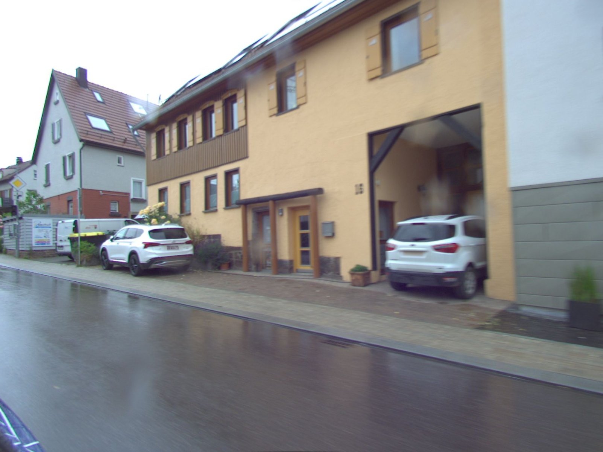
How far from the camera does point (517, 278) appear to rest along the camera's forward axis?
23.5ft

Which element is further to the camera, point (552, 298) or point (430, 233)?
point (430, 233)

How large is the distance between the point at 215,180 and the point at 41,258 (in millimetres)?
13953

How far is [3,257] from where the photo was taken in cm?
2183

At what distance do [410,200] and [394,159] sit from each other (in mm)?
1332

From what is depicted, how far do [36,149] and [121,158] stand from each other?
8287 millimetres

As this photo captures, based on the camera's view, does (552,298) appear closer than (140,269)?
Yes

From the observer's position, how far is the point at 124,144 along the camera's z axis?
1026 inches

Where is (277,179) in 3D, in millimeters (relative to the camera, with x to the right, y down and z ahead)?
(-750, -1430, 11938)

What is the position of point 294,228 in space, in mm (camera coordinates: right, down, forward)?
(-221, 65, 11666)

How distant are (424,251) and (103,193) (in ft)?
76.4

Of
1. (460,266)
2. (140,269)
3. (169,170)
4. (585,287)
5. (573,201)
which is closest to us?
(585,287)

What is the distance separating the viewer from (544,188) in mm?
6353

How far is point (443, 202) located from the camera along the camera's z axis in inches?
478

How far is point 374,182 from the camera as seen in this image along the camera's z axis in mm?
9759

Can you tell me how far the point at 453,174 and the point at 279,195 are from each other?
248 inches

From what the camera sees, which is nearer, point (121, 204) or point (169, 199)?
point (169, 199)

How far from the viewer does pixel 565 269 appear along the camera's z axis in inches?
241

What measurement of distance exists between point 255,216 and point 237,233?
1.03 m

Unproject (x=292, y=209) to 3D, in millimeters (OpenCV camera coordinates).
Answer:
(-288, -492, 11718)

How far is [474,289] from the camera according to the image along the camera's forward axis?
7.50m

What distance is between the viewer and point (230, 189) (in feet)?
45.7

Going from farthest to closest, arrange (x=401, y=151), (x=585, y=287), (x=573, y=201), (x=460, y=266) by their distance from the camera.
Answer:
1. (x=401, y=151)
2. (x=460, y=266)
3. (x=573, y=201)
4. (x=585, y=287)
